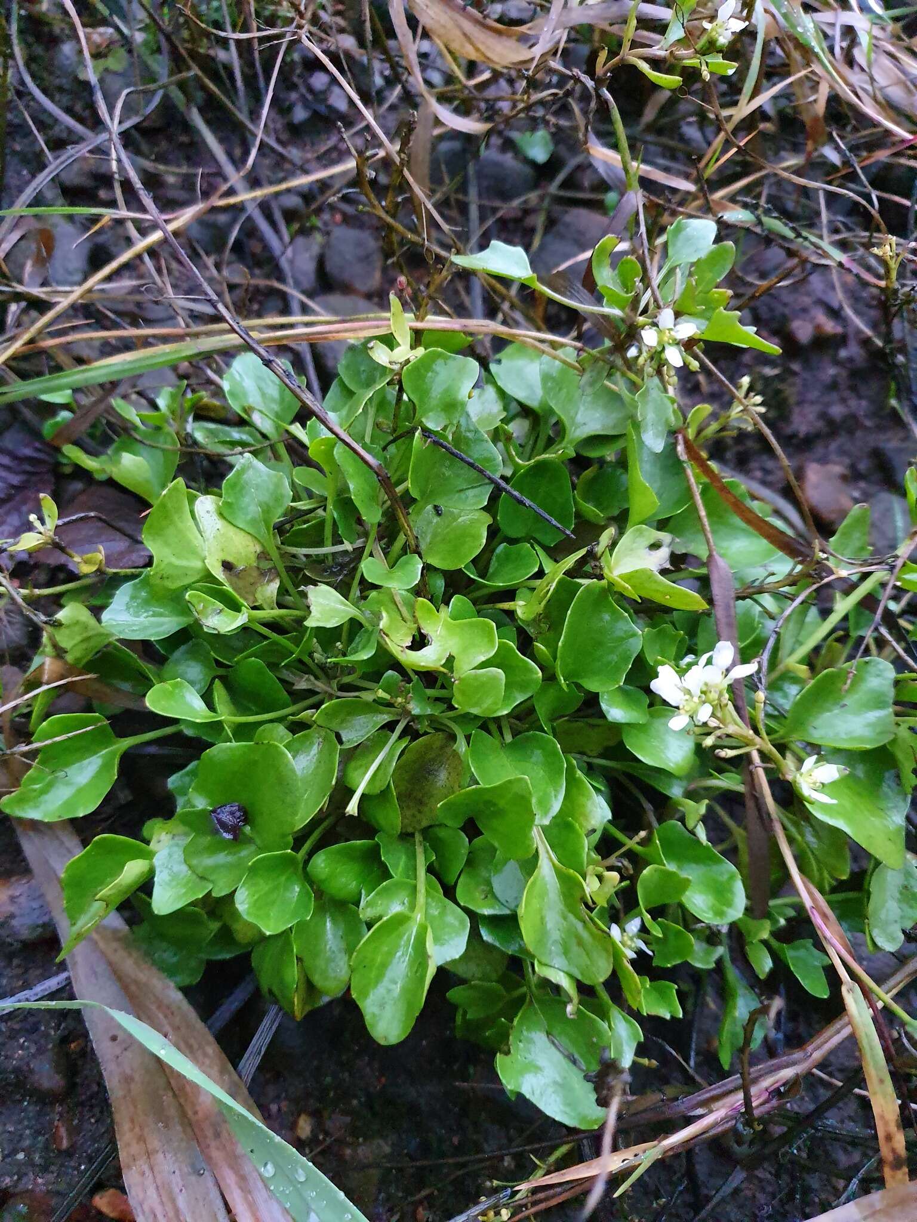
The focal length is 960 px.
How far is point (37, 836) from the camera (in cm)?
17.6
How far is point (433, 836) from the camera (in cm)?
16.1
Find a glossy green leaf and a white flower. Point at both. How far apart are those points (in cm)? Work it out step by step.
Glossy green leaf: at (563, 922), depth ~ 14.8 cm
White flower: at (701, 685), depth ~ 14.0 cm
Gap in the image plane ~ 4.2 cm
Depth gap = 14.8 - 14.0 = 0.8 cm
Distance = sqrt(gap in the image plane**2 + depth gap**2) = sqrt(4.2**2 + 0.8**2) = 4.3 cm
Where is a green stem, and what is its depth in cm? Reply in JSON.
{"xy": [830, 622], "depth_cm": 17.4}
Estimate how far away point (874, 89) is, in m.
0.21
